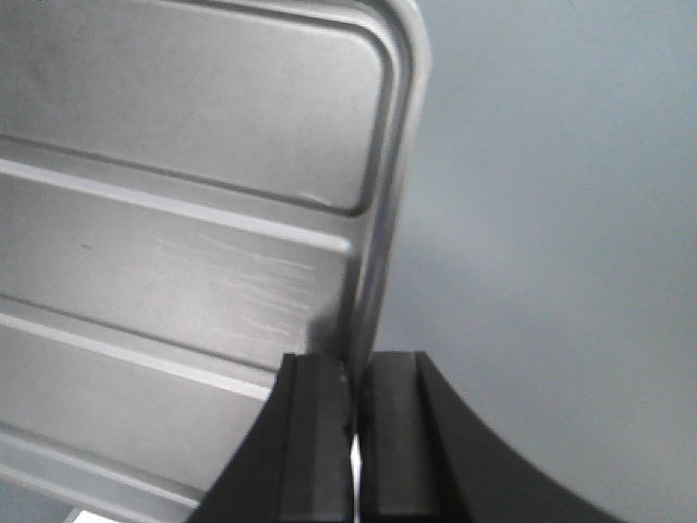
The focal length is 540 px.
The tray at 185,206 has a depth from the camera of thirteen centimetres.
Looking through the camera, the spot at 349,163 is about eleven centimetres away.
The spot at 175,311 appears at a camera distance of fourteen centimetres.
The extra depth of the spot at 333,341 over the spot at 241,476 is five centimetres.
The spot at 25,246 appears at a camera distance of fourteen centimetres.
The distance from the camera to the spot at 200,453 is fifteen centimetres.
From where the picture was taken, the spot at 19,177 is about thirteen centimetres away.
